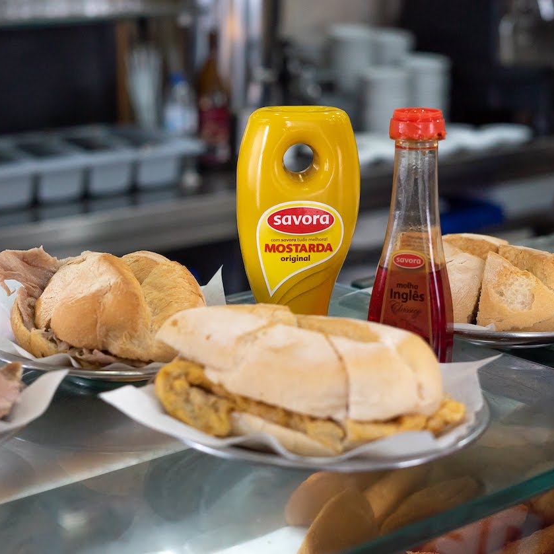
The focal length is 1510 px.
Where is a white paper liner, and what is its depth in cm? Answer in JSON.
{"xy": [374, 449], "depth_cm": 88.5}
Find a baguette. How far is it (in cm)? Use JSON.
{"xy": [95, 303], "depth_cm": 103.6}
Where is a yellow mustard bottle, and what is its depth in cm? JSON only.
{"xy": [296, 204], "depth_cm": 110.9}
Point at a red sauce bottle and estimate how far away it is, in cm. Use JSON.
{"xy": [415, 237], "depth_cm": 103.9}
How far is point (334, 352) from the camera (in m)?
0.900
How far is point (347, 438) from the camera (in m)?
0.888
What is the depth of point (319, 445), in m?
0.888
